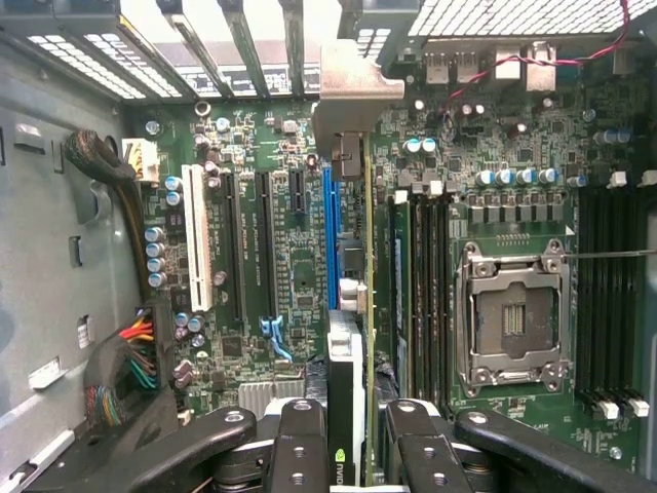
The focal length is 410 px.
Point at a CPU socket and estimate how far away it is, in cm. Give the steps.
Location: (511, 298)
Opposite edges: (511, 256), (514, 383)
Apparent size = √((514 − 511)² + (383 − 256)²) = 127 px
Physical size ≈ 8.4 cm
Depth = focal length × physical size / apparent size = 410 × 8.4 / 127 = 27.1 cm
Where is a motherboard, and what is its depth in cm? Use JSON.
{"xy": [485, 175], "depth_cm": 24.5}
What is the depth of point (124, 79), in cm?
19.4
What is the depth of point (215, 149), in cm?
24.2
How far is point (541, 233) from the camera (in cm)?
25.8
